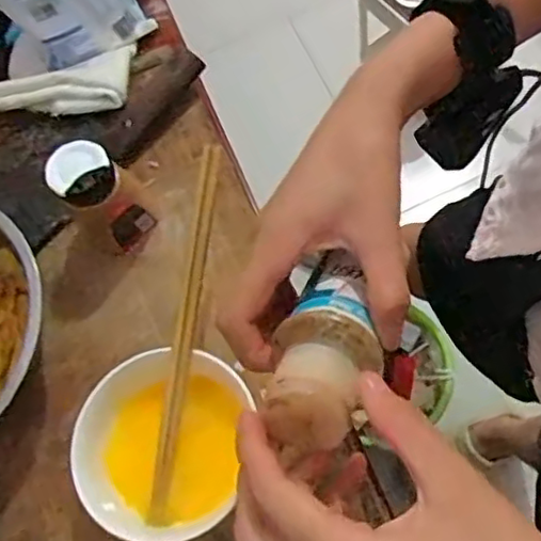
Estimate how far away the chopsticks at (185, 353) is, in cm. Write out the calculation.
Edge pixels: (216, 143), (155, 524)
Real size ≈ 27.5 cm
Size in pixels = √((216 − 155)² + (524 − 143)²) = 386 px
Focal length ≈ 660 px
Distance from the camera = focal length × real size ÷ size in pixels = 660 × 27.5 ÷ 386 = 47.0 cm
